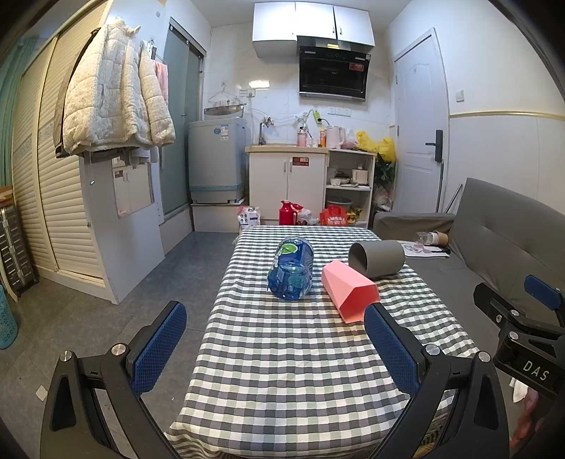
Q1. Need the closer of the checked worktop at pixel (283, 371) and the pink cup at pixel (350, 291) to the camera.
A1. Looks like the checked worktop.

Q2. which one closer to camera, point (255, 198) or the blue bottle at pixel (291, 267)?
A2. Looks like the blue bottle at pixel (291, 267).

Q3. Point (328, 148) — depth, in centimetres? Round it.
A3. It's about 176 centimeters away.

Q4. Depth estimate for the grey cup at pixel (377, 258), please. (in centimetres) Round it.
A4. About 35 centimeters from the camera.

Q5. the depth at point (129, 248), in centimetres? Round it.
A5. Maybe 109 centimeters.

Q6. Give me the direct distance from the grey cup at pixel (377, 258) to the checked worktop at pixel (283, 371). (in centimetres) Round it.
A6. I get 25 centimeters.

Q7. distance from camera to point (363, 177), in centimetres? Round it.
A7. Maybe 197 centimeters.

